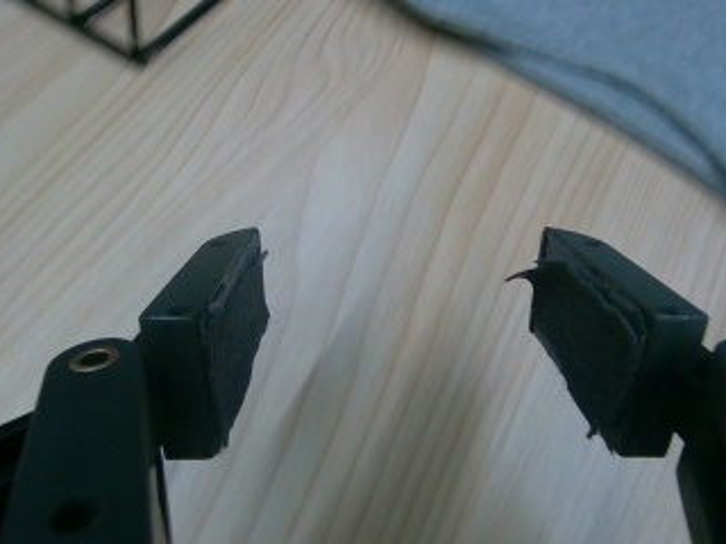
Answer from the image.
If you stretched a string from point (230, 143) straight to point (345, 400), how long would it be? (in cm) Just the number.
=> 9.4
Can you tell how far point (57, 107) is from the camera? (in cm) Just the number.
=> 17.0
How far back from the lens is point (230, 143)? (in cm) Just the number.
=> 16.5
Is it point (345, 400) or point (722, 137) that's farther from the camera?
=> point (722, 137)
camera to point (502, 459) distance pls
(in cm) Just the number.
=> 12.1
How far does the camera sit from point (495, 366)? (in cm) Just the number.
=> 13.2
